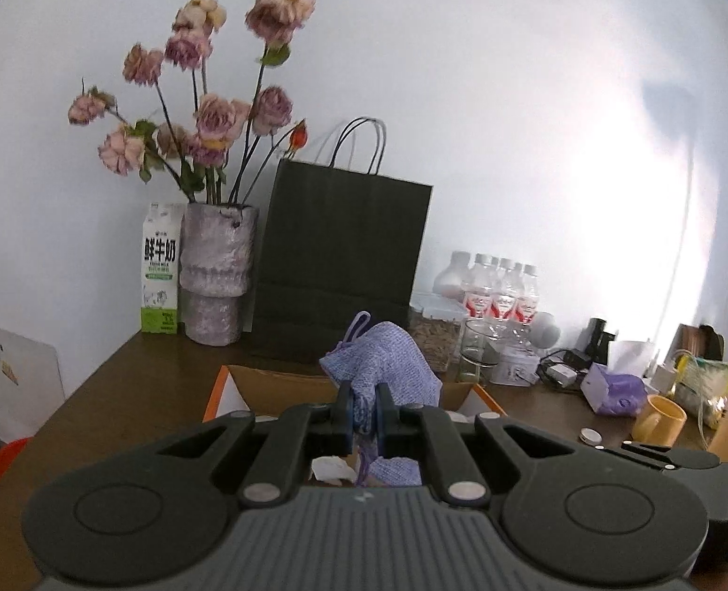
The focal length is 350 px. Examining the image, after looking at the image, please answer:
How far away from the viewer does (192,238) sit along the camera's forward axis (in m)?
0.51

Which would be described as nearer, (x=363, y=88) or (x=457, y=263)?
(x=363, y=88)

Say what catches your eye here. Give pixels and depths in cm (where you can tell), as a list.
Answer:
- orange cardboard box (274, 388): 39.9 cm
- yellow mug (659, 419)
- purple knitted pouch (384, 359): 17.0 cm
- milk carton (159, 266): 53.2 cm

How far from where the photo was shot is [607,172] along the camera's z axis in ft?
2.20

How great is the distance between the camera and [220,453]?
6.9 centimetres

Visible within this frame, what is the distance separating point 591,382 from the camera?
23.33 inches

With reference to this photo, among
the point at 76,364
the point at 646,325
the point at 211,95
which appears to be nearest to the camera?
the point at 211,95

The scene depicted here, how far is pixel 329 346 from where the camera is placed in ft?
1.92

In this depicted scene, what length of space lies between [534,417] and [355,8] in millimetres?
835

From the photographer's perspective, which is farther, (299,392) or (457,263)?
(457,263)

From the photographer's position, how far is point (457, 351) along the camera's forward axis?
63.3 cm

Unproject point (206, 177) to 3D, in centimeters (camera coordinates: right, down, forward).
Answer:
(-24.2, -18.4, 48.2)

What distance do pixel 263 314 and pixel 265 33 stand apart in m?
0.42

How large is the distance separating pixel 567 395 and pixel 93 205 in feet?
3.52

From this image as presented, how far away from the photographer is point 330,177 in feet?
1.74

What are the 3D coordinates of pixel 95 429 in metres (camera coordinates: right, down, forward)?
(-0.311, 0.153, 0.295)

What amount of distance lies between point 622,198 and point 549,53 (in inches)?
15.86

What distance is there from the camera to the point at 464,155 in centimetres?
63.4
